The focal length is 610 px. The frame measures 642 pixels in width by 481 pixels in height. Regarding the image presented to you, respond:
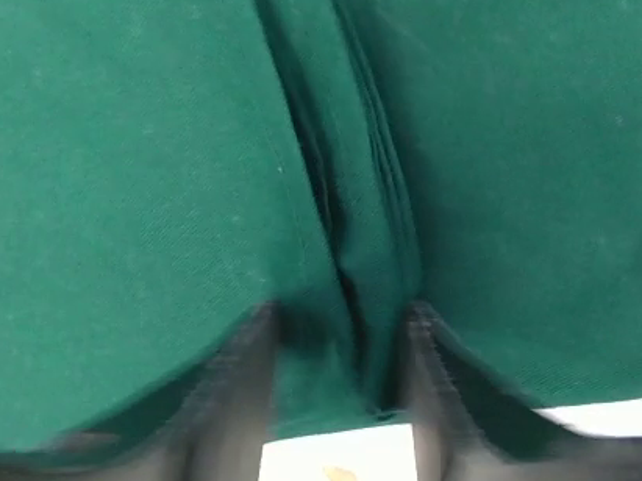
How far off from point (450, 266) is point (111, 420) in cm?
8.4

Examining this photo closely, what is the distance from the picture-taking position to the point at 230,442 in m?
0.096

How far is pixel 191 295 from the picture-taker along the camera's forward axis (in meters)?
0.164

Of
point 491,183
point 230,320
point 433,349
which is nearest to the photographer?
point 433,349

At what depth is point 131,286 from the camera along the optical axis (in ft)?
0.549

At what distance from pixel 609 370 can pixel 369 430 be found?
0.233ft

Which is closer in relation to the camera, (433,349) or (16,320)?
(433,349)

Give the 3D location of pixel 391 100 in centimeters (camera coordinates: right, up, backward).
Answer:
(1.5, 3.0, -13.0)

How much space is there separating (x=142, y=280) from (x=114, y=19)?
0.217ft

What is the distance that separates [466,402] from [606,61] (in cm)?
7.6

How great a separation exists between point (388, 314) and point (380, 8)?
0.070 m

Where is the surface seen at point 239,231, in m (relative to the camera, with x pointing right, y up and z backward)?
(-0.020, 0.002, -0.151)

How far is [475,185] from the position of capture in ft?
0.437

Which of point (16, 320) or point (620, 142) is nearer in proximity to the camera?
point (620, 142)

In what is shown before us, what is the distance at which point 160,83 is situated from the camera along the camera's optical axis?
0.141m

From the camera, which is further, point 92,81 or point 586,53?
point 92,81

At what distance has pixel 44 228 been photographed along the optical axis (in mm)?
167

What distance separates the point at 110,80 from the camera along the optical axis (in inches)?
5.68

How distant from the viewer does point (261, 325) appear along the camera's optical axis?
0.128 metres

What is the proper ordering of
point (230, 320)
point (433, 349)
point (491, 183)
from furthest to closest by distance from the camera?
point (230, 320) → point (491, 183) → point (433, 349)

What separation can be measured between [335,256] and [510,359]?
0.167 feet

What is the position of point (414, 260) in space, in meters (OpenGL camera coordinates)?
(0.022, -0.005, -0.143)

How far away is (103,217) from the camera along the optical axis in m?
0.161
